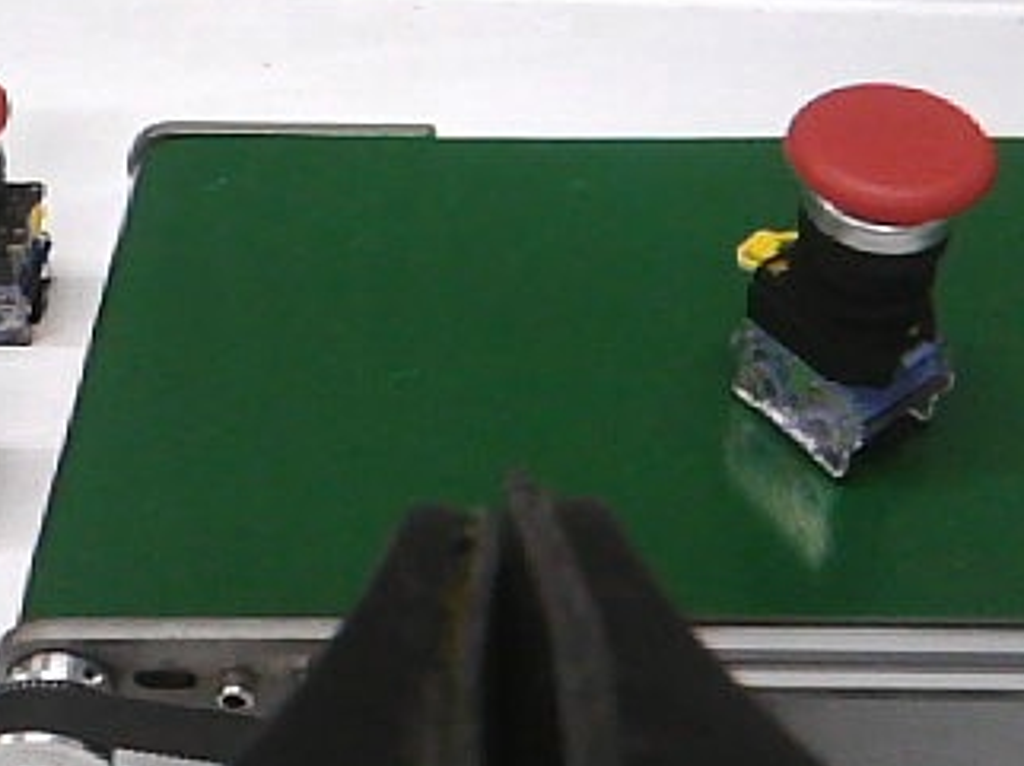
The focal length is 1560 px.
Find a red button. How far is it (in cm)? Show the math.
Pixel: (895, 157)
Endpoints: (787, 154), (993, 154)
Size in pixels = 993 - 787 = 206 px
Actual size ≈ 3.8 cm
Depth = focal length · actual size / size in pixels = 1560 · 3.8 / 206 = 28.8 cm
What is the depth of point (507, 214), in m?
0.389
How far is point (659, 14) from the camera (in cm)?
57.4
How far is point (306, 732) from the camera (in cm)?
8.2
